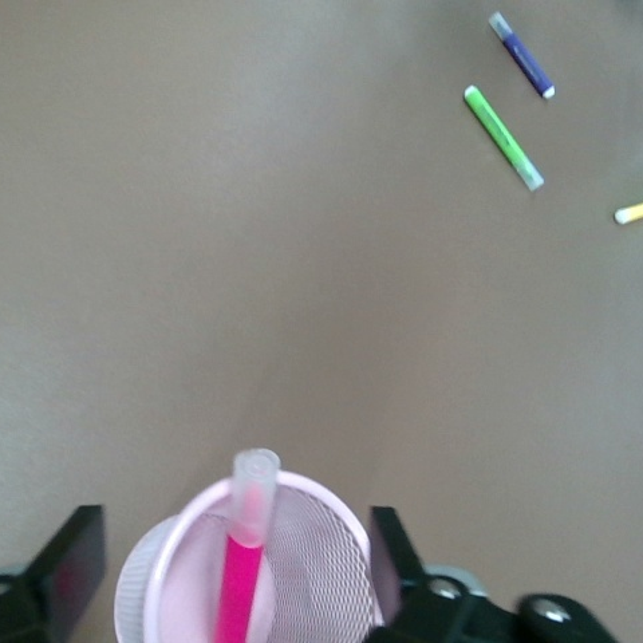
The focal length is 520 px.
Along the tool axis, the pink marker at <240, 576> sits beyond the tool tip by 3.0 cm.
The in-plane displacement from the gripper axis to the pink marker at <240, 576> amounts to 0.1 cm to the left and 3.5 cm down.
